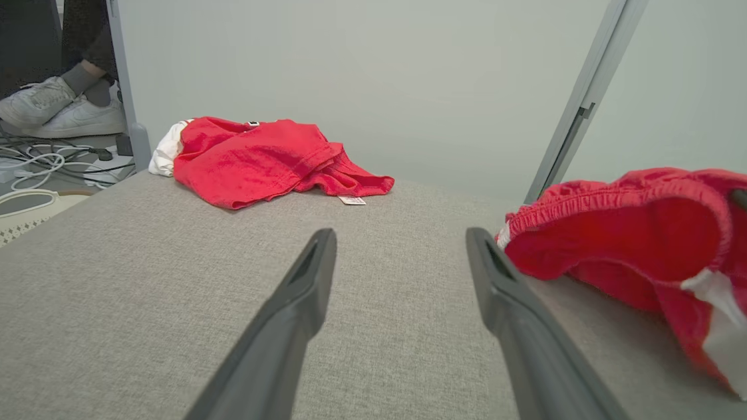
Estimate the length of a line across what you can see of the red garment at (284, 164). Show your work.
Physical size ≈ 21.2 cm
Endpoints: (174, 161), (360, 167)
Size in pixels = √((360 - 174)² + (167 - 161)²) = 186 px
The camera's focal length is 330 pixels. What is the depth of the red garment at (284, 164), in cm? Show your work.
Distance from the camera = focal length · physical size / size in pixels = 330 · 21.2 / 186 = 37.6 cm
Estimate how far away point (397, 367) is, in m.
0.21
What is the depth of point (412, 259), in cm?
30.3
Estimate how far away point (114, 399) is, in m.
0.17
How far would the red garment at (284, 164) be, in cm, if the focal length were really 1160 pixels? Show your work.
Distance from the camera = focal length · physical size / size in pixels = 1160 · 21.2 / 186 = 132.2 cm
